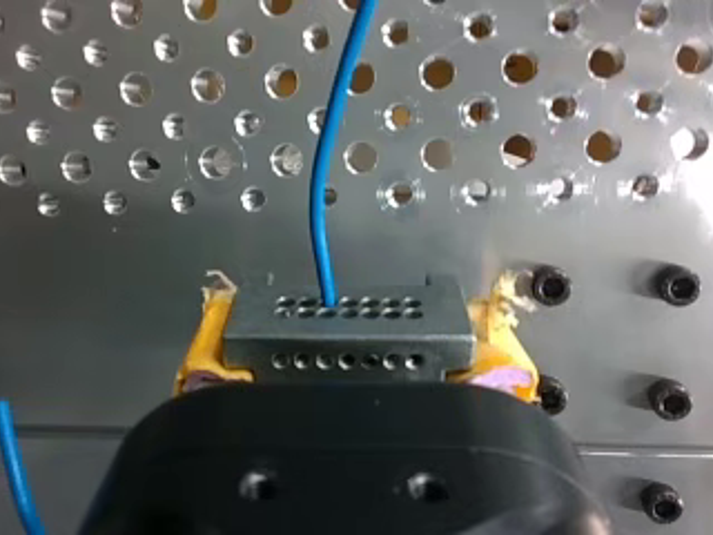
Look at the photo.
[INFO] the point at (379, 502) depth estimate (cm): 7.1
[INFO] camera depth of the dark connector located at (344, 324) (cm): 11.8
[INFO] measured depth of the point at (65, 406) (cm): 20.4
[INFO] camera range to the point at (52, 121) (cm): 18.6
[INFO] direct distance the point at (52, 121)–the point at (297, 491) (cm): 15.2
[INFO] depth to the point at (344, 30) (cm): 17.0
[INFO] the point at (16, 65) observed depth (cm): 18.4
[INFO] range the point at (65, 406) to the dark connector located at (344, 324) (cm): 12.7
